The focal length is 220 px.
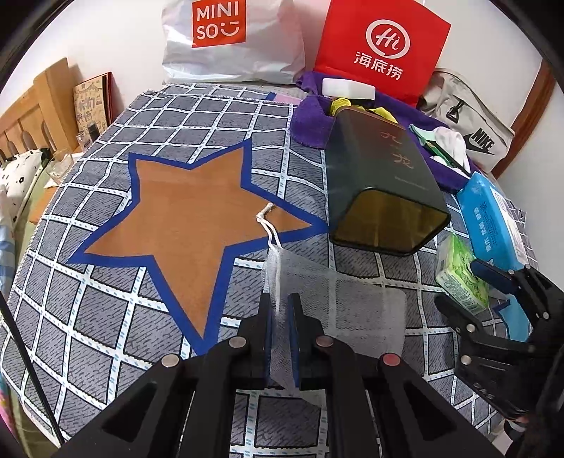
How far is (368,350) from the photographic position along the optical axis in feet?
0.392

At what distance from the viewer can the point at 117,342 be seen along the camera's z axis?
95 mm

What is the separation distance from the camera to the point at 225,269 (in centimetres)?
13.3

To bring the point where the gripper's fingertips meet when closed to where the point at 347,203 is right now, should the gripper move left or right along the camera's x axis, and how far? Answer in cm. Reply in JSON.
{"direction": "right", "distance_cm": 4.2}

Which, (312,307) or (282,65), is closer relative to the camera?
(312,307)

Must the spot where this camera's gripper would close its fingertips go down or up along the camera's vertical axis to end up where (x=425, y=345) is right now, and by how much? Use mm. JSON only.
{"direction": "down", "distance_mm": 43}

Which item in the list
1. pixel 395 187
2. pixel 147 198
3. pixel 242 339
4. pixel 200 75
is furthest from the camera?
pixel 200 75

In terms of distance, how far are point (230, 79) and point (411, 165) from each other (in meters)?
0.312

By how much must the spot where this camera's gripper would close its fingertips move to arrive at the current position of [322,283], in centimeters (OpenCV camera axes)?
(2.9, -1.0, 0.9)

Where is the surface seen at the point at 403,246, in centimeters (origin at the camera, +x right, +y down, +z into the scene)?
(9.9, 0.1, 15.2)

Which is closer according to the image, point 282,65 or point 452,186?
point 452,186

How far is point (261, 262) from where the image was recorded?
139 millimetres

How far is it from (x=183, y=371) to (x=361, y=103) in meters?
0.352

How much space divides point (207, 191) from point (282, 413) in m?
0.162

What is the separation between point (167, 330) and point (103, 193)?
134 millimetres

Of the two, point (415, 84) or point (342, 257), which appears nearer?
point (342, 257)

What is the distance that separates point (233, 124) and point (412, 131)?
320mm

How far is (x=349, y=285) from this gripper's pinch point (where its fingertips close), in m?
0.051

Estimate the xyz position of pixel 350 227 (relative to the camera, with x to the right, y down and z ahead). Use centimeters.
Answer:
(4.9, -1.2, 14.1)

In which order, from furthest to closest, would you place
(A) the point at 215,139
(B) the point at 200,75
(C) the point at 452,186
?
(B) the point at 200,75 → (C) the point at 452,186 → (A) the point at 215,139

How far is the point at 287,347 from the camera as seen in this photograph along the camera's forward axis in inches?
4.51

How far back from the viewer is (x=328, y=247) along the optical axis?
0.154 m

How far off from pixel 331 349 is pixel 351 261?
9.0cm

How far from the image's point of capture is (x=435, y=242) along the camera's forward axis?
0.590 feet

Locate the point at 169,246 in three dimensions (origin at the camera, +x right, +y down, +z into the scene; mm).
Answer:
(-74, 1, 134)

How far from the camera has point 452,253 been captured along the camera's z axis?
149 mm

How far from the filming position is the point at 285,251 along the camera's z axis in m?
0.145
